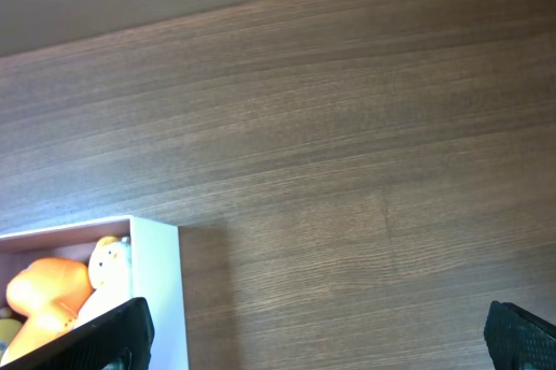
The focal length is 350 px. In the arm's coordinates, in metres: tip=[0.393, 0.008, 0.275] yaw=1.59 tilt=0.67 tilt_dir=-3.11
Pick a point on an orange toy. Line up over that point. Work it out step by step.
Orange toy: pixel (49, 289)
Where the gripper would land: (330, 284)
Gap right in the picture: about -0.266 m
Gap up in the picture: about -0.005 m
Picture right, in the arm's axes = (cos(yaw), sin(yaw)) = (cos(1.59), sin(1.59)) = (-0.019, 1.000)
Picture up, in the arm's axes = (-sin(yaw), cos(yaw)) = (-1.000, -0.019)
Move = gap right * picture right + gap up * picture up = -0.266 * (-0.019, 1.000) + (-0.005) * (-1.000, -0.019) = (0.010, -0.266) m
Target = tip + move = (0.393, 0.008) + (0.010, -0.266) = (0.403, -0.258) m
Distance to move = sqrt(0.010^2 + (-0.266)^2) = 0.266 m
Lined up before moving (within 0.02 m)? 0.266 >= 0.02, so no
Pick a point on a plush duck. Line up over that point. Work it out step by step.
Plush duck: pixel (111, 255)
Where the gripper would land: (330, 284)
Gap right in the picture: about -0.222 m
Gap up in the picture: about 0.028 m
Picture right, in the arm's axes = (cos(yaw), sin(yaw)) = (cos(1.59), sin(1.59)) = (-0.019, 1.000)
Picture up, in the arm's axes = (-sin(yaw), cos(yaw)) = (-1.000, -0.019)
Move = gap right * picture right + gap up * picture up = -0.222 * (-0.019, 1.000) + 0.028 * (-1.000, -0.019) = (-0.024, -0.223) m
Target = tip + move = (0.393, 0.008) + (-0.024, -0.223) = (0.369, -0.215) m
Distance to move = sqrt((-0.024)^2 + (-0.223)^2) = 0.224 m
Lined up before moving (within 0.02 m)? 0.224 >= 0.02, so no
